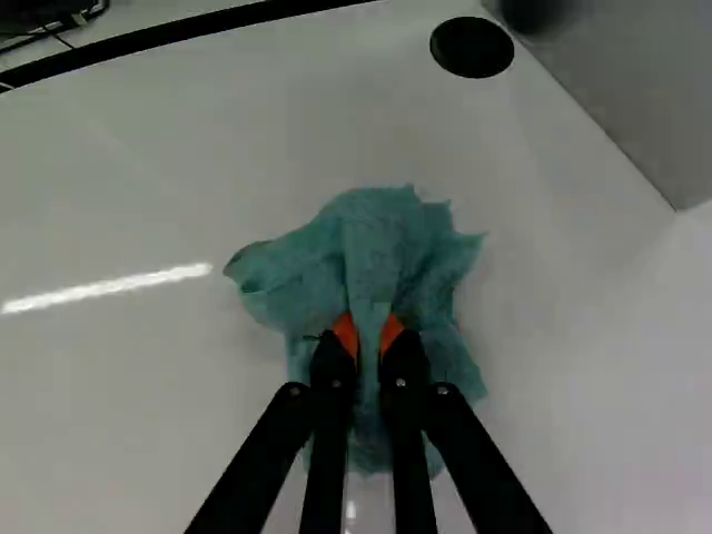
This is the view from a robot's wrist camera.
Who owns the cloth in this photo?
The photo can't show that.
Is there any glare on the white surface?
Yes, a bright streak on the left.
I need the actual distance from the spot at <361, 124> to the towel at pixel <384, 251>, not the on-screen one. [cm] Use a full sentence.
The straight-line distance between the spot at <361, 124> and the towel at pixel <384, 251> is 16.9cm.
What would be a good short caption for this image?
Robot gripper grasping a crumpled teal cloth
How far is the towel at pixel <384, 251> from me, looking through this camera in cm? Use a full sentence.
The camera sees the towel at pixel <384, 251> at a depth of 15.6cm.
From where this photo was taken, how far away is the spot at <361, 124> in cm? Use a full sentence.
The spot at <361, 124> appears at a camera distance of 25.7cm.
